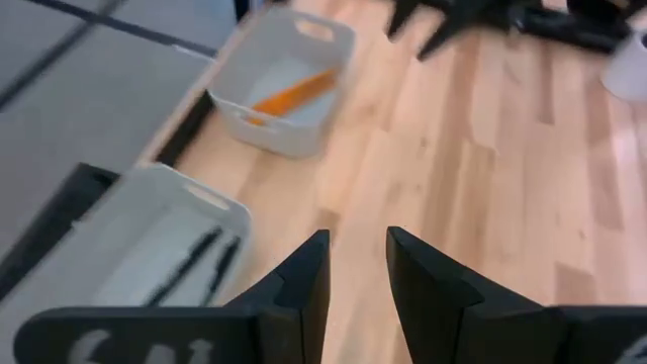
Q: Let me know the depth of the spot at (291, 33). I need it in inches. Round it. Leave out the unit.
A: 19
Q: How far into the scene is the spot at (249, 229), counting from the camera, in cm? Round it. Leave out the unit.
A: 34
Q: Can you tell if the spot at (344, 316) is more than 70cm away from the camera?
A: No.
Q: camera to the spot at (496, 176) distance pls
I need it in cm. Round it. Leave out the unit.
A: 45
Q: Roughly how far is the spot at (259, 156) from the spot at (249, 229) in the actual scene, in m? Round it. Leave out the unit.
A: 0.13
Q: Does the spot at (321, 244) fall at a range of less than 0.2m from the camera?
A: Yes.
